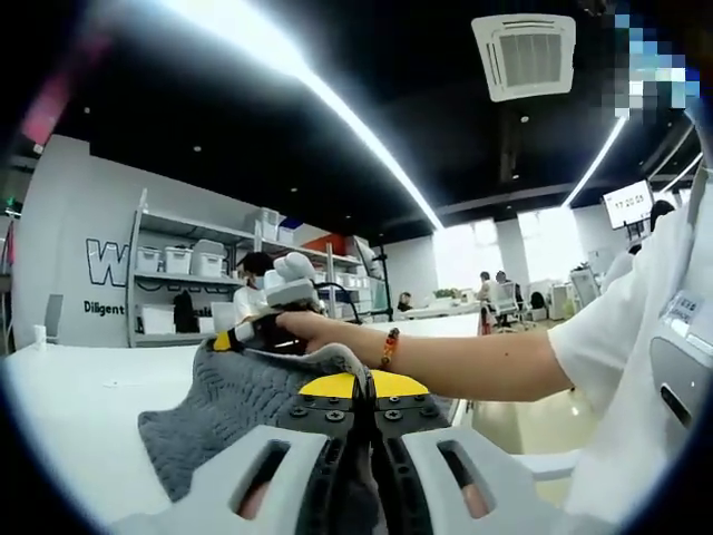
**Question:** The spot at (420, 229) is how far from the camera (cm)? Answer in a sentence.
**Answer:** The depth of the spot at (420, 229) is 587.9 centimeters.

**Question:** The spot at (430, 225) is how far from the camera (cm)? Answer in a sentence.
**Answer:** The depth of the spot at (430, 225) is 575.8 centimeters.

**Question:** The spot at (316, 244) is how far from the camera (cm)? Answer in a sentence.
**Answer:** The depth of the spot at (316, 244) is 472.8 centimeters.

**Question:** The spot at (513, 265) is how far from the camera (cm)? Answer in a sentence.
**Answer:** The depth of the spot at (513, 265) is 494.7 centimeters.

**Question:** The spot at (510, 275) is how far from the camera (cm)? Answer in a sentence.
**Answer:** The depth of the spot at (510, 275) is 493.7 centimeters.

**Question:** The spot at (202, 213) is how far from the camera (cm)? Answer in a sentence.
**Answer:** The depth of the spot at (202, 213) is 259.4 centimeters.

